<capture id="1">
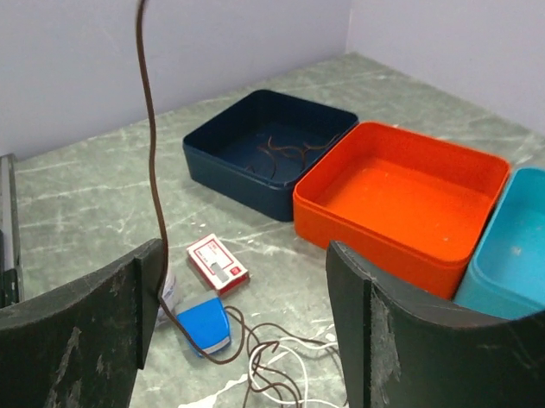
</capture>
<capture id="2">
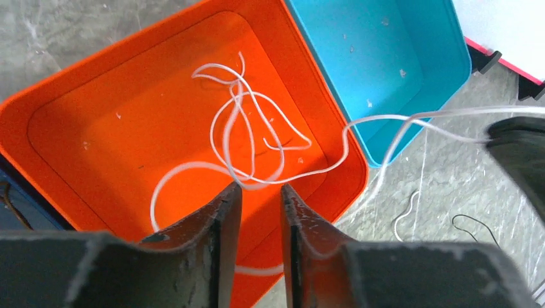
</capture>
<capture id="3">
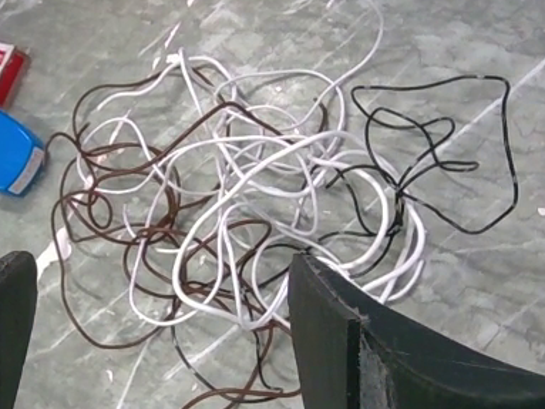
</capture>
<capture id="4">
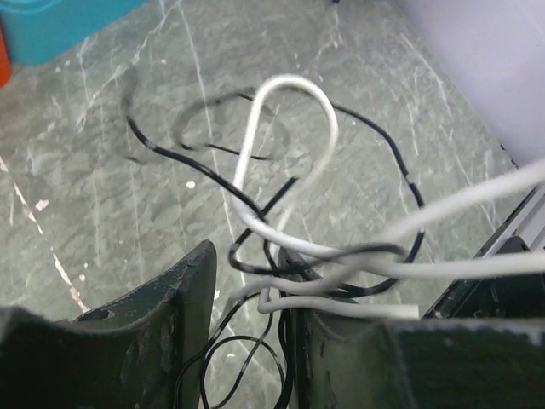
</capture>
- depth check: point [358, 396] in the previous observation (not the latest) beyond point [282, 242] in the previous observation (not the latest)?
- No.
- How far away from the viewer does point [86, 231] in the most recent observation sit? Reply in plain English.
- Depth: 0.262 m.
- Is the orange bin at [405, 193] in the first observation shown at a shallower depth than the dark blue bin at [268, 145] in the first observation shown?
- Yes.
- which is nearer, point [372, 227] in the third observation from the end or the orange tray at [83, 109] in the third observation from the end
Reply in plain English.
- I'd say the orange tray at [83, 109] in the third observation from the end.
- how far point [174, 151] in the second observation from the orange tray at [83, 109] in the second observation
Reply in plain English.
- Straight line: 0.066 m.
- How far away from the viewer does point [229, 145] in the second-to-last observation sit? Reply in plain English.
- About 0.317 m.
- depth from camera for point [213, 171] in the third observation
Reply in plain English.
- 0.322 m or so.
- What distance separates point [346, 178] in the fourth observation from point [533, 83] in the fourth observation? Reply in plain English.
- About 0.389 m, straight-line.
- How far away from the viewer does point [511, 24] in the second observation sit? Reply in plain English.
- Looks like 0.348 m.
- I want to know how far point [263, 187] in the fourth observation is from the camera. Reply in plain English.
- Maybe 0.346 m.
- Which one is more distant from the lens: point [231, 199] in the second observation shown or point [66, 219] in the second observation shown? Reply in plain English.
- I'd go with point [66, 219] in the second observation shown.
